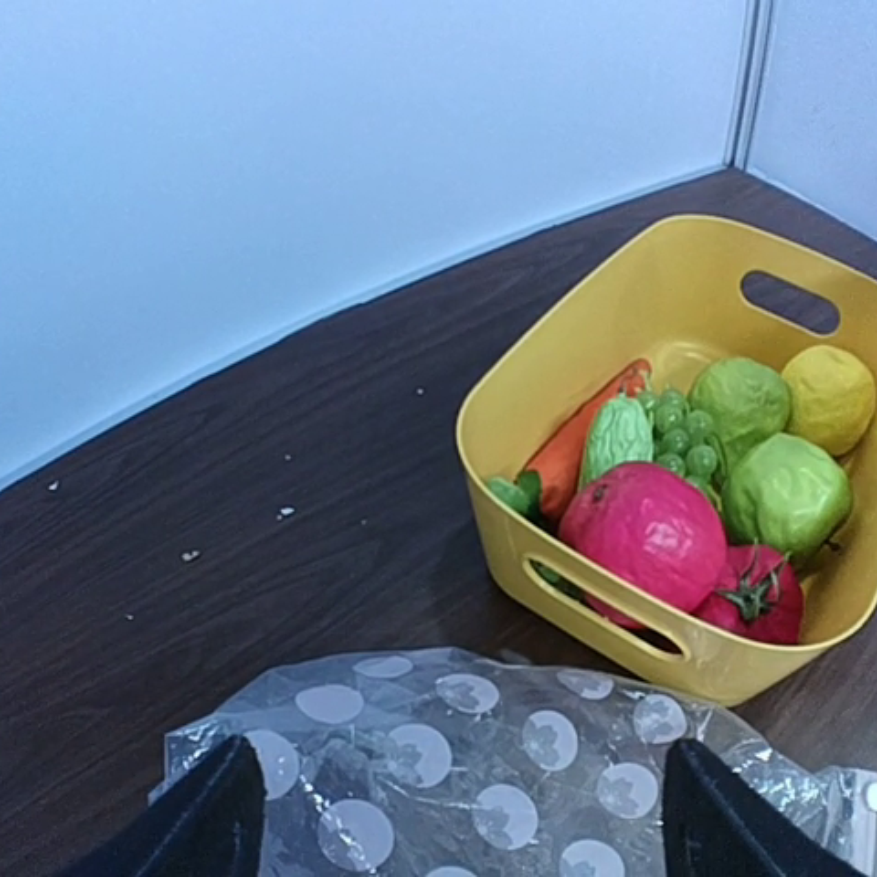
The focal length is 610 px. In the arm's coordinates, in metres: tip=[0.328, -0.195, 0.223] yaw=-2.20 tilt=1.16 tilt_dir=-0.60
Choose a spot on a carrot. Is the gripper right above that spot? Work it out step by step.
Carrot: pixel (572, 444)
Going straight down, the gripper lands at: (484, 848)
Offset right in the picture ≈ 0.056 m
Offset up in the picture ≈ 0.229 m
Picture right, in the arm's axes = (cos(yaw), sin(yaw)) = (cos(-2.20), sin(-2.20)) = (-0.589, -0.808)
Picture up, in the arm's axes = (-sin(yaw), cos(yaw)) = (0.808, -0.589)
Move = offset right * picture right + offset up * picture up = 0.056 * (-0.589, -0.808) + 0.229 * (0.808, -0.589) = (0.152, -0.180) m
Goal = tip + move = (0.328, -0.195) + (0.152, -0.180) = (0.480, -0.375) m
Length of the move = sqrt(0.152^2 + (-0.180)^2) = 0.236 m
Lined up (within 0.02 m)? 0.236 >= 0.02, so no
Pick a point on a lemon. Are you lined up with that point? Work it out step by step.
Lemon: pixel (828, 395)
Going straight down, the gripper lands at: (484, 848)
Offset right in the picture ≈ 0.233 m
Offset up in the picture ≈ 0.246 m
Picture right, in the arm's axes = (cos(yaw), sin(yaw)) = (cos(-2.20), sin(-2.20)) = (-0.589, -0.808)
Picture up, in the arm's axes = (-sin(yaw), cos(yaw)) = (0.808, -0.589)
Move = offset right * picture right + offset up * picture up = 0.233 * (-0.589, -0.808) + 0.246 * (0.808, -0.589) = (0.062, -0.333) m
Goal = tip + move = (0.328, -0.195) + (0.062, -0.333) = (0.390, -0.528) m
Length of the move = sqrt(0.062^2 + (-0.333)^2) = 0.339 m
Lined up (within 0.02 m)? 0.339 >= 0.02, so no
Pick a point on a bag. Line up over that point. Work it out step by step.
Bag: pixel (459, 722)
Going straight down, the gripper lands at: (484, 848)
Offset right in the picture ≈ -0.009 m
Offset up in the picture ≈ 0.050 m
Picture right, in the arm's axes = (cos(yaw), sin(yaw)) = (cos(-2.20), sin(-2.20)) = (-0.589, -0.808)
Picture up, in the arm's axes = (-sin(yaw), cos(yaw)) = (0.808, -0.589)
Move = offset right * picture right + offset up * picture up = -0.009 * (-0.589, -0.808) + 0.050 * (0.808, -0.589) = (0.046, -0.022) m
Goal = tip + move = (0.328, -0.195) + (0.046, -0.022) = (0.374, -0.217) m
Length of the move = sqrt(0.046^2 + (-0.022)^2) = 0.051 m
Already lined up (within 0.02 m)? 0.051 >= 0.02, so no
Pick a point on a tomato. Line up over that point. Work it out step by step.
Tomato: pixel (751, 594)
Going straight down, the gripper lands at: (484, 848)
Offset right in the picture ≈ 0.129 m
Offset up in the picture ≈ 0.106 m
Picture right, in the arm's axes = (cos(yaw), sin(yaw)) = (cos(-2.20), sin(-2.20)) = (-0.589, -0.808)
Picture up, in the arm's axes = (-sin(yaw), cos(yaw)) = (0.808, -0.589)
Move = offset right * picture right + offset up * picture up = 0.129 * (-0.589, -0.808) + 0.106 * (0.808, -0.589) = (0.010, -0.167) m
Goal = tip + move = (0.328, -0.195) + (0.010, -0.167) = (0.338, -0.362) m
Length of the move = sqrt(0.010^2 + (-0.167)^2) = 0.167 m
Already lined up (within 0.02 m)? 0.167 >= 0.02, so no
